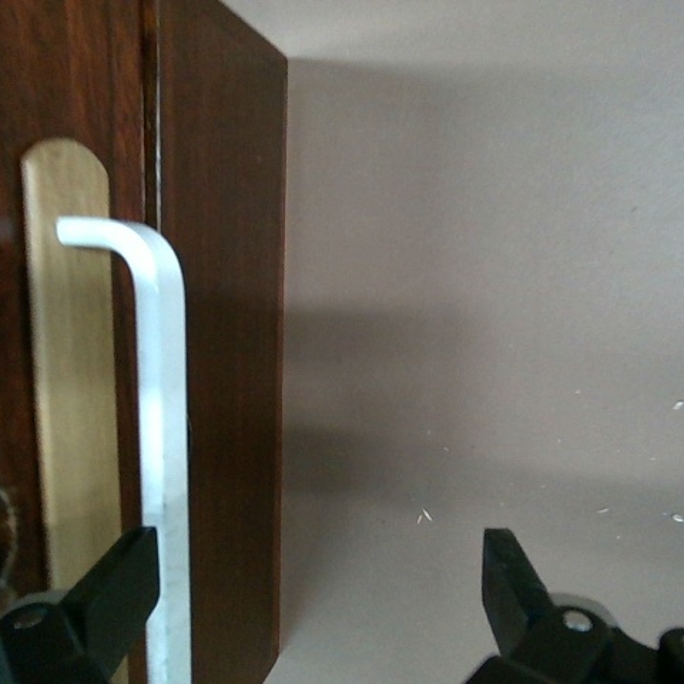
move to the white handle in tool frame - left by 4.1 centimeters, up by 8.7 centimeters, back by 1.9 centimeters
